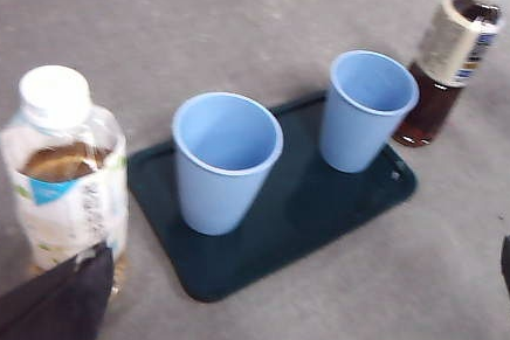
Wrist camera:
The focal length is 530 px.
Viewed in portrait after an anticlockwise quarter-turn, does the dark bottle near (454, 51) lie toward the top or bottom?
top
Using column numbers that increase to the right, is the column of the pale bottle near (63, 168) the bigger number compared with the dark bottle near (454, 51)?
no
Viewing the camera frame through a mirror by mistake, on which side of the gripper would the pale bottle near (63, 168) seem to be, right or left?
right
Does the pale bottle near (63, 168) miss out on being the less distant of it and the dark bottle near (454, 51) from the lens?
no
